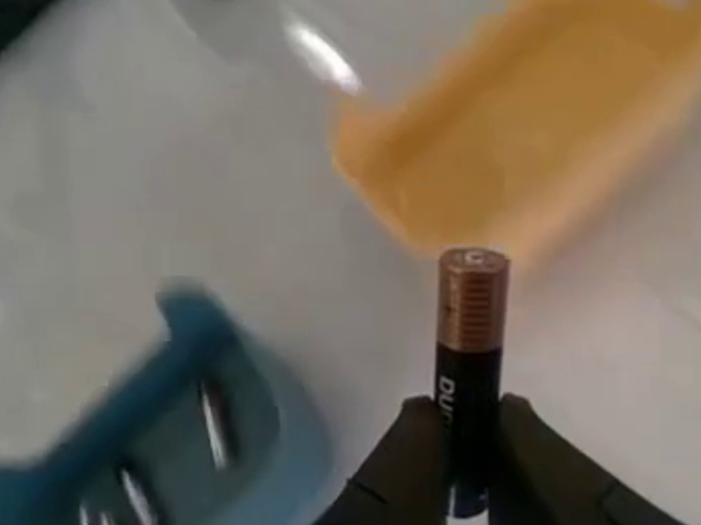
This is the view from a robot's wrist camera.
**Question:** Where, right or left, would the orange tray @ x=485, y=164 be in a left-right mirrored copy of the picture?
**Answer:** left

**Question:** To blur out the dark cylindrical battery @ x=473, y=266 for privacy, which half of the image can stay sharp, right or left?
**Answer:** left

